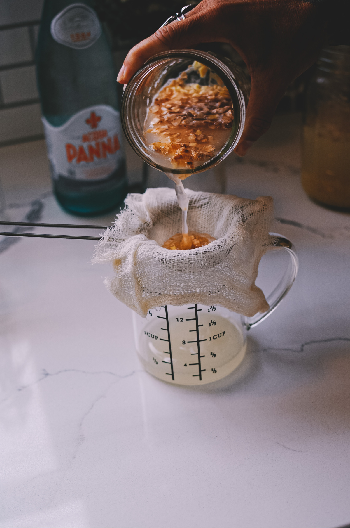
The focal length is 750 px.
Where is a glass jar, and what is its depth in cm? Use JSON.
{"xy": [157, 80], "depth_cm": 63.0}
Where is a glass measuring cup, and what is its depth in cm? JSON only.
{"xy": [202, 335], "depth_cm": 61.9}
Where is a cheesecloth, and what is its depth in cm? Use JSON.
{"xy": [187, 266], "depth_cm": 55.4}
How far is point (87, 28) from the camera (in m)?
0.778
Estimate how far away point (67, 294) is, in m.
0.744
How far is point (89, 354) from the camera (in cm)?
66.8
